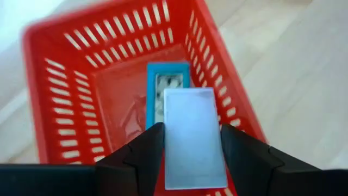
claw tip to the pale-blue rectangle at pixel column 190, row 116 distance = 1.0 centimetres
